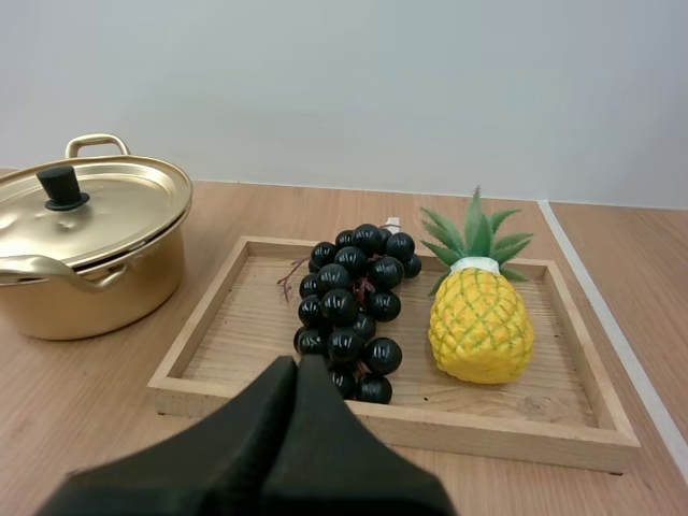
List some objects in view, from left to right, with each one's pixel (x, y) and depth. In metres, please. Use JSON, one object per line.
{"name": "gold metal pot", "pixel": [91, 244], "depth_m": 0.266}
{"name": "black grape bunch", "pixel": [347, 289], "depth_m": 0.259}
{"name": "yellow toy pineapple", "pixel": [481, 331], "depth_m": 0.223}
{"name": "wooden tray", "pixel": [565, 409], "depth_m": 0.242}

